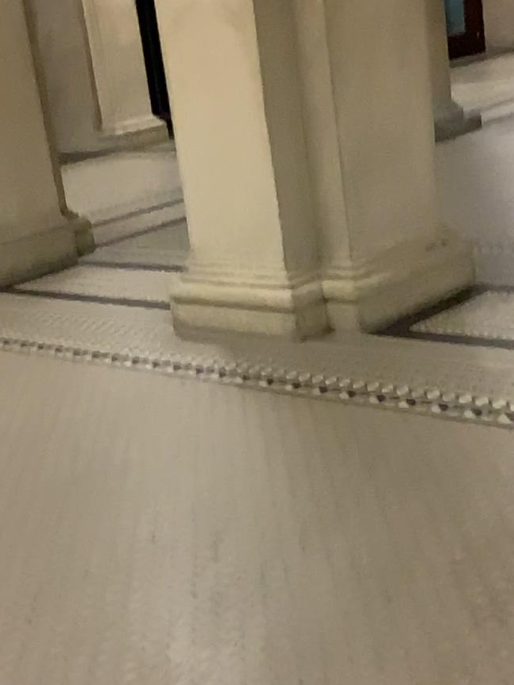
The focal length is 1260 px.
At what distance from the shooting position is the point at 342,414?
4142 mm

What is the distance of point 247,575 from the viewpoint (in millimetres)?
3055

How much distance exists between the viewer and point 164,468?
3.83 metres

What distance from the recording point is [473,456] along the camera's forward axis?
3634 mm

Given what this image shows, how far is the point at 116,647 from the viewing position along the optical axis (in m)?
2.79

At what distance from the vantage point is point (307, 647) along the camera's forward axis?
2.69 m
